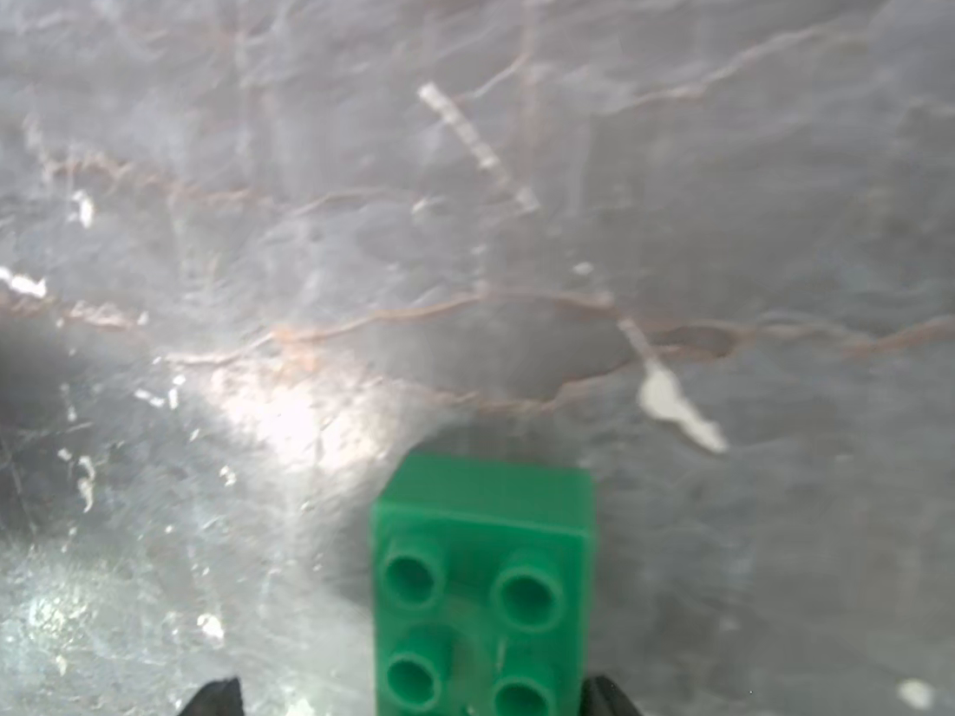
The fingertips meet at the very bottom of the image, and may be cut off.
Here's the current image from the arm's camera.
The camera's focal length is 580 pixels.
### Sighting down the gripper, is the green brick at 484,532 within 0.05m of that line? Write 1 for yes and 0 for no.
1

